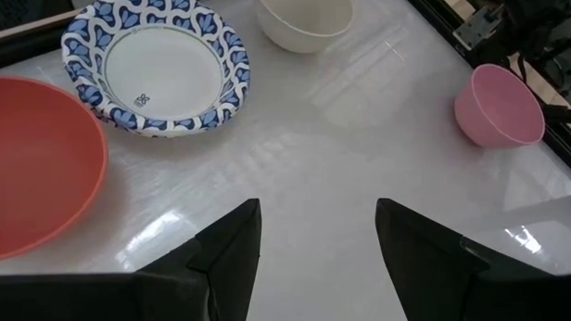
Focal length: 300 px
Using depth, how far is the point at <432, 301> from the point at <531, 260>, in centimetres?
53.5 centimetres
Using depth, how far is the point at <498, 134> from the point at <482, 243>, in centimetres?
16.7 centimetres
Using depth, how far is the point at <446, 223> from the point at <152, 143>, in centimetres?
40.8 centimetres
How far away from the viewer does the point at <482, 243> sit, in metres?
0.435 metres
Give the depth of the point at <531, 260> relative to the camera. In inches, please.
18.0 inches
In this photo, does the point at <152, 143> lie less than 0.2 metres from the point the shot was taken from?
no
